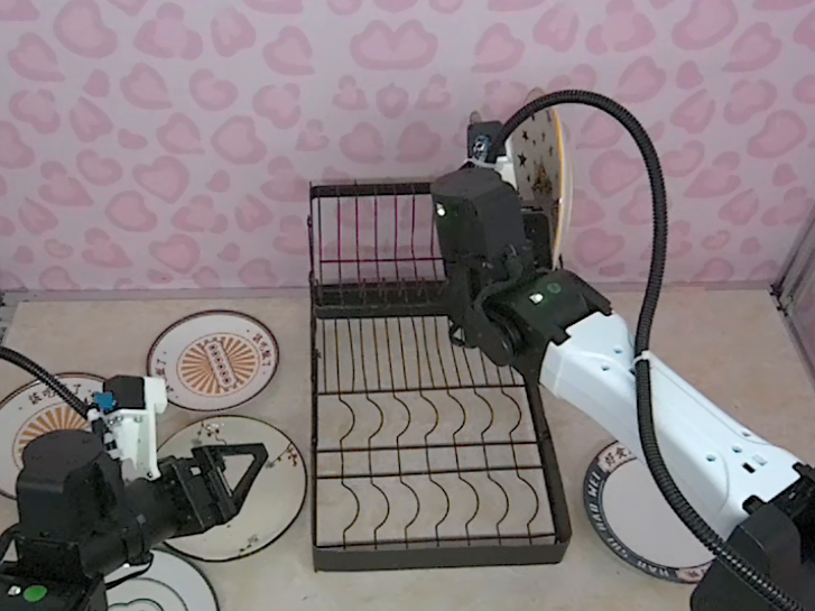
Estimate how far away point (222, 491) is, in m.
0.698
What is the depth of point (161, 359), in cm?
114.6
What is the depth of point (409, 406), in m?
1.079
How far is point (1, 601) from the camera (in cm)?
58.0
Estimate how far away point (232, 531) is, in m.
0.988
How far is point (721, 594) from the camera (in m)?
0.541
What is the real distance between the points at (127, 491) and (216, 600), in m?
0.275
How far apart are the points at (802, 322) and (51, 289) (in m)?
1.130
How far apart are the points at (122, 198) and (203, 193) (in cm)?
11.0
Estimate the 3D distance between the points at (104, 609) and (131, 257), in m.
0.699
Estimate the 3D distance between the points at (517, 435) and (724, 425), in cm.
49.1
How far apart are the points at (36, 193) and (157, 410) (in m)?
0.554
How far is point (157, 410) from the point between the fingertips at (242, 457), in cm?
10.3
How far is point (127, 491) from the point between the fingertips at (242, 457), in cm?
12.9
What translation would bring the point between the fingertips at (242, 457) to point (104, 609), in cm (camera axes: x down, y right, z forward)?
9.6, -8.4, -15.8
